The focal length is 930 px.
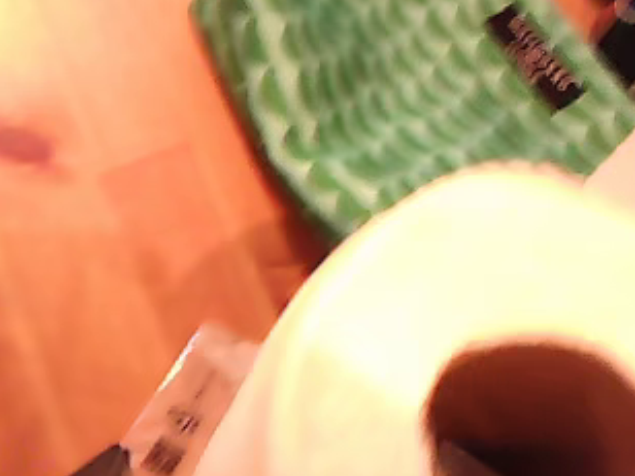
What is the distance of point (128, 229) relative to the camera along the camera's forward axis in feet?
1.258

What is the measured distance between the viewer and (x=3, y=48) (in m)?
0.399

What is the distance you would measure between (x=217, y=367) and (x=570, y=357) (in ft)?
0.737

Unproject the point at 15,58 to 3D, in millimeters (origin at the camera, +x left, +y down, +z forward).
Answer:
(129, -77, 398)

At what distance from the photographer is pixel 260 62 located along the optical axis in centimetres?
36.7

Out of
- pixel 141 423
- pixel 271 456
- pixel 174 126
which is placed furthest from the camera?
pixel 174 126

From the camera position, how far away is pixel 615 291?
0.553 ft

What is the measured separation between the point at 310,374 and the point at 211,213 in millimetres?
246

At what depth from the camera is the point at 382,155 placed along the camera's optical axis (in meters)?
0.379

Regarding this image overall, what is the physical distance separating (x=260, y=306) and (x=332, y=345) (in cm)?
23.1

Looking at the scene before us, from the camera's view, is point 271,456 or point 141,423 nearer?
point 271,456

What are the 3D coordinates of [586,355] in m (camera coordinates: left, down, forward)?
(-0.047, 0.021, 0.165)

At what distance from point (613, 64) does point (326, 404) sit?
331mm

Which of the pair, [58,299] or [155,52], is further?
[155,52]

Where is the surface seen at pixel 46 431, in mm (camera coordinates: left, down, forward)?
(104, 74, 350)

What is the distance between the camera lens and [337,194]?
359 mm

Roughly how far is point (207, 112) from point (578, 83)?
166 mm

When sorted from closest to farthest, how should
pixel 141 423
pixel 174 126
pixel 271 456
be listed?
pixel 271 456, pixel 141 423, pixel 174 126

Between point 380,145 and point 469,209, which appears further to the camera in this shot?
point 380,145

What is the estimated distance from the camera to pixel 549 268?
168 mm

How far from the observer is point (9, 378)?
0.353 m

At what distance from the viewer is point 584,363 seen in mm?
167

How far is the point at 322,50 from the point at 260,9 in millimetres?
32
